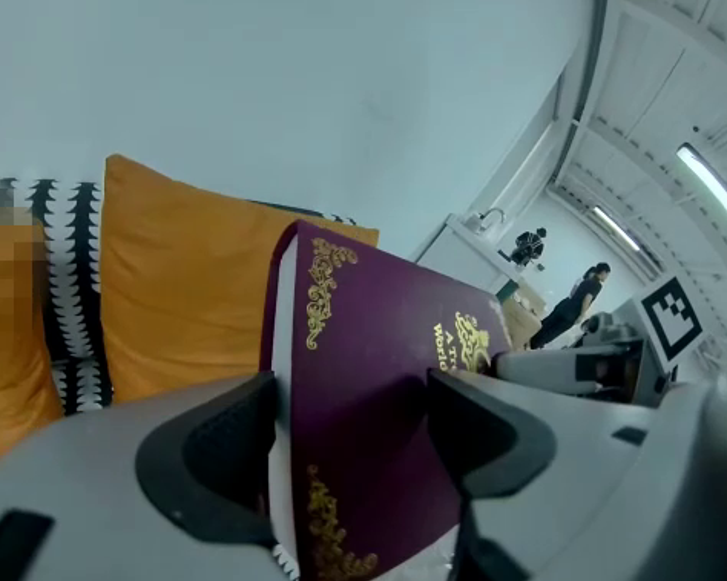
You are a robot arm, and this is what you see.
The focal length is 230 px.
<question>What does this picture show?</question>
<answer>A gripper holds a dark purple book with gold decoration in front of orange cushions, with people and ceiling lights visible in the room behind.</answer>
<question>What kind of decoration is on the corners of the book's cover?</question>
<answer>Gold ornate scrollwork</answer>
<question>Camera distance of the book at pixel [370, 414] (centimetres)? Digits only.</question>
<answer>10.6</answer>
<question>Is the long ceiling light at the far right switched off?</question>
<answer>No, the ceiling light is glowing.</answer>
